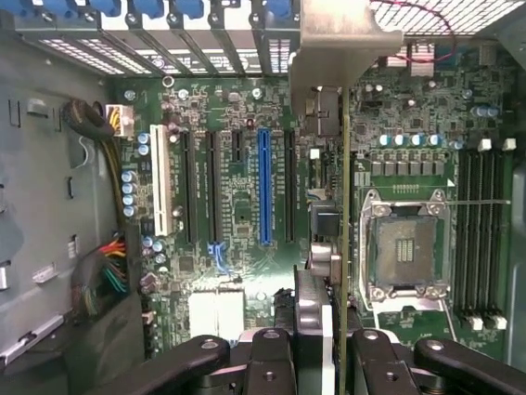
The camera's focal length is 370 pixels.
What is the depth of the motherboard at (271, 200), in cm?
30.4
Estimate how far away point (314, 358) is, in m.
0.110
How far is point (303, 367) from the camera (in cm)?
11.0
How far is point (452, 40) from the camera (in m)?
0.262
